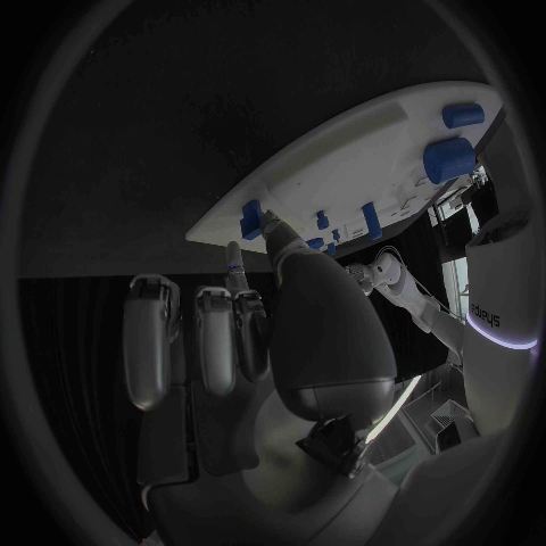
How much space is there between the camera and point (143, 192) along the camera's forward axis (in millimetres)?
90

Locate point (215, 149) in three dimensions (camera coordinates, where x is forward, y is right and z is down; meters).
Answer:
(0.086, -0.036, -0.065)

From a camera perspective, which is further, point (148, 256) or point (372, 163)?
point (148, 256)

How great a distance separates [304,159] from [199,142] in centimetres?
7.0

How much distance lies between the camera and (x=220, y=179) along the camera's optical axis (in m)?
0.111

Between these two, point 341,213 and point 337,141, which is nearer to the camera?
point 337,141

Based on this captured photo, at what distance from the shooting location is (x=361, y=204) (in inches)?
6.38

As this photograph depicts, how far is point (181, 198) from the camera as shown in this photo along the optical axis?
0.374 ft

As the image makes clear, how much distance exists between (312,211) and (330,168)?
0.190ft

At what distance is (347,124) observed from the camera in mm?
74

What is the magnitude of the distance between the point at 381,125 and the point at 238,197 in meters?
0.119

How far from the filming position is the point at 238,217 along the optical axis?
15.8 centimetres

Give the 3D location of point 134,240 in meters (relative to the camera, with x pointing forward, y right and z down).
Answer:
(0.135, -0.157, -0.029)

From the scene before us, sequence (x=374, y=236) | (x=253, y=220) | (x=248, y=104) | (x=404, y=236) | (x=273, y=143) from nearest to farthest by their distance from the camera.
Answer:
(x=248, y=104), (x=273, y=143), (x=253, y=220), (x=374, y=236), (x=404, y=236)

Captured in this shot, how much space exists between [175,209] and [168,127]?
0.073 meters

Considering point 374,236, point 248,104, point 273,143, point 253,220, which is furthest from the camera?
point 374,236

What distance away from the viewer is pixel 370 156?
0.086 m

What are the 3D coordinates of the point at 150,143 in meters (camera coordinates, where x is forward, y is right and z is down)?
(0.062, -0.071, -0.061)

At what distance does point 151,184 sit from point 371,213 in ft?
0.753

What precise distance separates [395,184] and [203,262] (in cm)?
33.2

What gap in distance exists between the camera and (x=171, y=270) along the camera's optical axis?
25.4 cm

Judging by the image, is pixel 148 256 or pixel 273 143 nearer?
pixel 273 143

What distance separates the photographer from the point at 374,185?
0.127 metres
